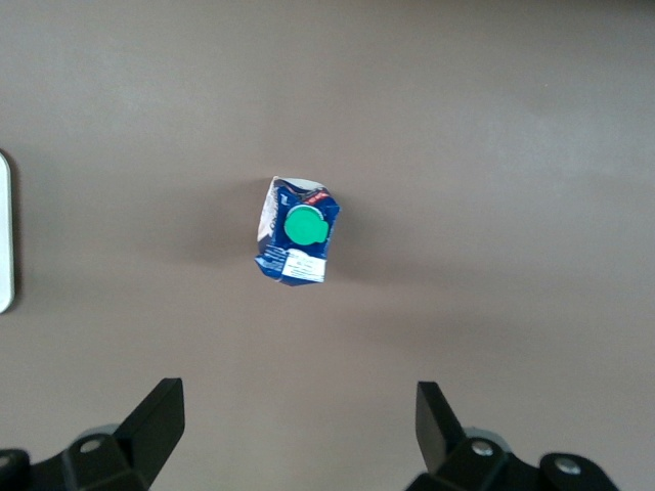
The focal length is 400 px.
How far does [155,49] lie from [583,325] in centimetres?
70.0

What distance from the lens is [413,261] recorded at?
1.801 feet

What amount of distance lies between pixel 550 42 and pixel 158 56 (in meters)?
0.491

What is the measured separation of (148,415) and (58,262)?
0.491 metres

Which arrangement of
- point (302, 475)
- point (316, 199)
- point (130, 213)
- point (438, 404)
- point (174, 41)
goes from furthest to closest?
1. point (302, 475)
2. point (130, 213)
3. point (174, 41)
4. point (316, 199)
5. point (438, 404)

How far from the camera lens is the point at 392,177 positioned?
1.715 ft

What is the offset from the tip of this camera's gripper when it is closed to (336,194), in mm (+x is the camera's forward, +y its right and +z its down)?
(358, 19, -128)

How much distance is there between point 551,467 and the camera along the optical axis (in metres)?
0.097

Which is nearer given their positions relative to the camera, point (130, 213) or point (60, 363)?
point (130, 213)

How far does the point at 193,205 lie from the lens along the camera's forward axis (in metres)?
0.510

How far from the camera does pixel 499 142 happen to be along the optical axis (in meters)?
0.525

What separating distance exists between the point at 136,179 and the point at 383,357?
412mm

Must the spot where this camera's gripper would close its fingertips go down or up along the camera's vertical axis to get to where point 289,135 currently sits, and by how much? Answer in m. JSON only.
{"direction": "up", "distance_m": 0.201}

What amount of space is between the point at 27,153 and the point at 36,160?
0.012 metres

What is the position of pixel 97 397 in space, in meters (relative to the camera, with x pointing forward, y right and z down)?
(0.554, -0.328, 0.212)

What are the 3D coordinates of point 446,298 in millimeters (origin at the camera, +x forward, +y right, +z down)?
(564, 166, 73)

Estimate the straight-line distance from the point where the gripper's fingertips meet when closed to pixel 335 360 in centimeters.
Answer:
42.0

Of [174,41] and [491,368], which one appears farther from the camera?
[491,368]

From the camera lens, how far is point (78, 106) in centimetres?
47.5

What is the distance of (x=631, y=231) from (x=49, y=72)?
0.796 metres

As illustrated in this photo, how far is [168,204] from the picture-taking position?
0.507 m

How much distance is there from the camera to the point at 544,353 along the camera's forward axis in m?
0.595

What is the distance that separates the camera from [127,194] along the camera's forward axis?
50.0 centimetres

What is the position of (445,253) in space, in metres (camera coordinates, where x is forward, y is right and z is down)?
(0.550, 0.161, 0.008)

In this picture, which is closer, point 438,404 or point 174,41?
point 438,404

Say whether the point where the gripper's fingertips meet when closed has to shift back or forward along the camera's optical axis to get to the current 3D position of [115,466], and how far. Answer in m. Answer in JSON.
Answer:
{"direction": "back", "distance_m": 0.066}

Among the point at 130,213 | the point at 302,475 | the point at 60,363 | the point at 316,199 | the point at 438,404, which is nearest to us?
the point at 438,404
